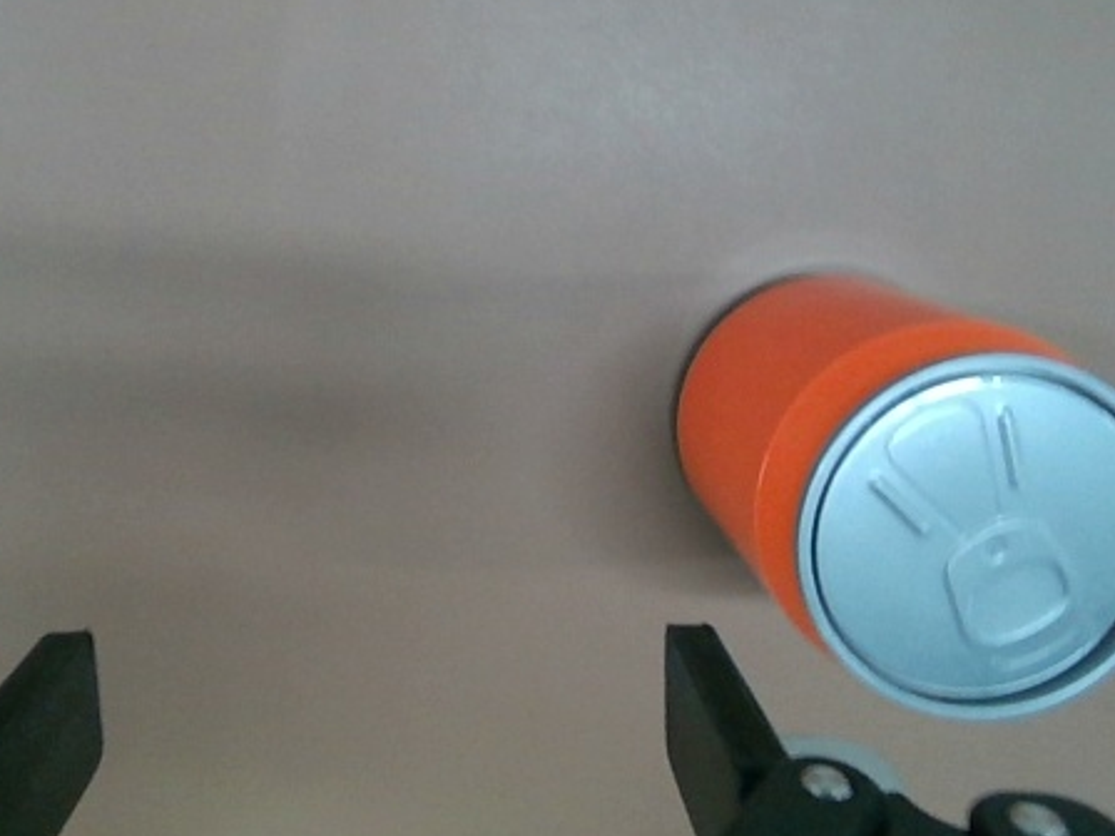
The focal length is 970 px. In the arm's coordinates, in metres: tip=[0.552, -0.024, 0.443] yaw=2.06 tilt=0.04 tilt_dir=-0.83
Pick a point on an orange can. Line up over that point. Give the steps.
Orange can: pixel (947, 498)
Where the gripper would land: (452, 295)
Error right in the image ≈ 0.214 m
Error up in the image ≈ -0.062 m
Image right, in the arm's axes = (cos(yaw), sin(yaw)) = (cos(2.06), sin(2.06)) = (-0.470, 0.883)
Image up, in the arm's axes = (-sin(yaw), cos(yaw)) = (-0.883, -0.470)
Move = error right × image right + error up × image up = 0.214 × (-0.470, 0.883) + (-0.062) × (-0.883, -0.470) = (-0.046, 0.218) m
Goal = tip + move = (0.552, -0.024) + (-0.046, 0.218) = (0.506, 0.194) m
Length of the move = √((-0.046)² + 0.218²) = 0.223 m
Lined up to begin with (within 0.02 m)? 0.223 ≥ 0.02, so no
